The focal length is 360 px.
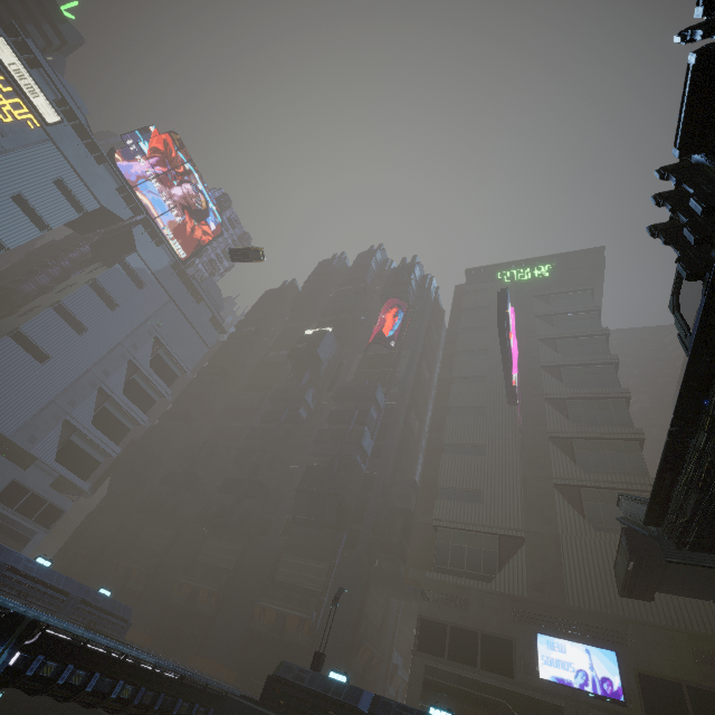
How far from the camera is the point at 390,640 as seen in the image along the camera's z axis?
43250mm

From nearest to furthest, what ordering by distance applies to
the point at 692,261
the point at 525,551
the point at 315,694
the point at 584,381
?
the point at 692,261 < the point at 315,694 < the point at 525,551 < the point at 584,381

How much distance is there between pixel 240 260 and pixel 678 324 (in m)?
37.5

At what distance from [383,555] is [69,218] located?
200 feet

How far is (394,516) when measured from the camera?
4272 cm

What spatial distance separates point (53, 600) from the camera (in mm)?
24781

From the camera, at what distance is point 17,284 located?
67000 millimetres

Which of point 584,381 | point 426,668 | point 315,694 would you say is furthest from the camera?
point 584,381

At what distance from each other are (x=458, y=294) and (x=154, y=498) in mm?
65149

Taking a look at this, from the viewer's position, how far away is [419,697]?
28.2m

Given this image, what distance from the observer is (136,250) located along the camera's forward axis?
192ft

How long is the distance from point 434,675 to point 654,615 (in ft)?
58.1

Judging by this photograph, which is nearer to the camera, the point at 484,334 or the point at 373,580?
the point at 373,580

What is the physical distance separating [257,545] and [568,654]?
32239 millimetres

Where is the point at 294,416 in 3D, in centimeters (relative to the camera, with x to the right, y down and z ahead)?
(-954, 886, 5403)

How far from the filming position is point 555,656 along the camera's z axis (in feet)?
89.6

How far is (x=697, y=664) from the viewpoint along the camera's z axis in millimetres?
24812

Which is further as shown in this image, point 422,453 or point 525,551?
point 422,453

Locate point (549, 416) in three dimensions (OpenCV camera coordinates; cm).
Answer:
(2323, 711, 4334)

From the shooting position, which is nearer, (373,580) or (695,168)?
(695,168)

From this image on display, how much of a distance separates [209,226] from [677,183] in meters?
77.5

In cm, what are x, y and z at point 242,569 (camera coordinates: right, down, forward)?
(-1325, 2450, 4138)

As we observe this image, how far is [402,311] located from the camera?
72.6 meters
